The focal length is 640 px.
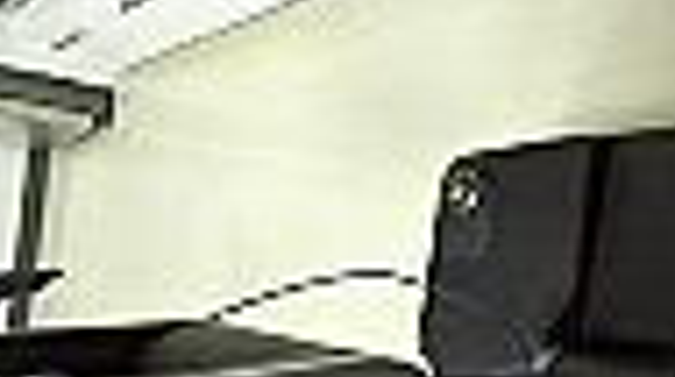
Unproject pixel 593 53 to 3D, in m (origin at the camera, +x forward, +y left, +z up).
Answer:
(0.995, -0.411, 0.218)

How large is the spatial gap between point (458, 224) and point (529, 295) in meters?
0.15

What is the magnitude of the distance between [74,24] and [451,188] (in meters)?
1.55

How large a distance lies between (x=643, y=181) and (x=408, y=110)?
700 mm

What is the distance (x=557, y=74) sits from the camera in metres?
1.05

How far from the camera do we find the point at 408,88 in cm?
134.5

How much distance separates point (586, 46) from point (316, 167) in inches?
29.44

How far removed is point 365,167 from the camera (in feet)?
4.68

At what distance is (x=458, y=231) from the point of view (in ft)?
2.73

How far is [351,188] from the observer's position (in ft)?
4.79

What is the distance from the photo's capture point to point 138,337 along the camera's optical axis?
399 millimetres

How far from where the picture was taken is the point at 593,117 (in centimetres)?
98.2

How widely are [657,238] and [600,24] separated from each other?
18.72 inches

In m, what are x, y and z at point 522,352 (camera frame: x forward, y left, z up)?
(0.706, -0.209, -0.186)

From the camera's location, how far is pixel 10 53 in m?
2.39

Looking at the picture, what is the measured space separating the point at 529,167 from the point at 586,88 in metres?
0.32

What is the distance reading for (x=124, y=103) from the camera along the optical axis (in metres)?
2.67

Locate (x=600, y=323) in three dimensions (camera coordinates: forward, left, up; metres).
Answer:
(0.669, -0.286, -0.148)
